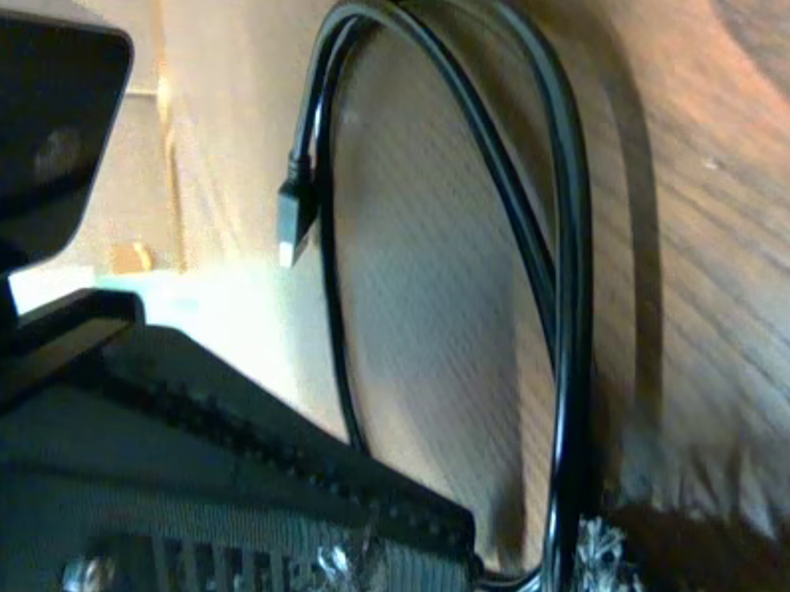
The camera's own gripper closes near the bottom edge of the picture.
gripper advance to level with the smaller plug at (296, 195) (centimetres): 11.1
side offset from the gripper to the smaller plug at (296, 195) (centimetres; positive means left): 5.2
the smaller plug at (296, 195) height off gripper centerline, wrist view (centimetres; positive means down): -3.6
